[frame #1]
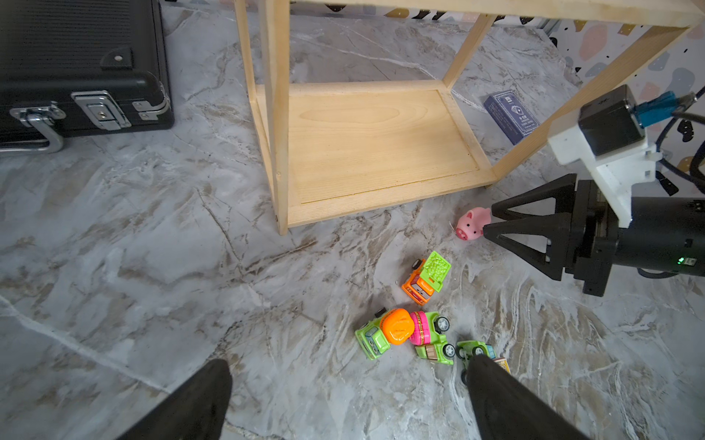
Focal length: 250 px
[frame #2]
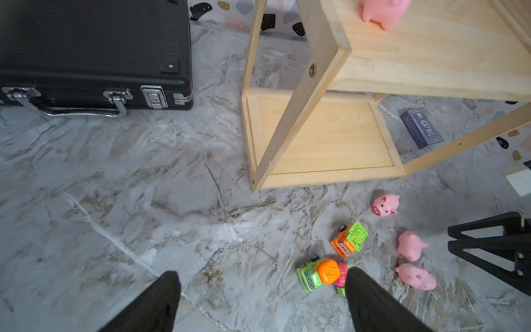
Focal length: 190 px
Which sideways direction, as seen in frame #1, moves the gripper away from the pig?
left
